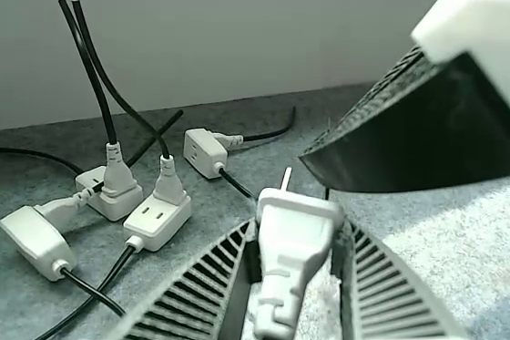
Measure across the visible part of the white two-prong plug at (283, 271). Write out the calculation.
True size ≈ 4.2 cm
Edges: (264, 337), (305, 196)
Size in the image = √((305 - 264)² + (337 - 196)²) = 147 px
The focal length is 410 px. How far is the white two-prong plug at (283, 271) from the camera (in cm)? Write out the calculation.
Depth = focal length × true size / size in the image = 410 × 4.2 / 147 = 11.7 cm
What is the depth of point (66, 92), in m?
0.404
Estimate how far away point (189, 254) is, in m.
0.310
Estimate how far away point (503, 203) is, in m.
0.441
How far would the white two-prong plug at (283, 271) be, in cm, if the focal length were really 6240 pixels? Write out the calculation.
Depth = focal length × true size / size in the image = 6240 × 4.2 / 147 = 178.3 cm
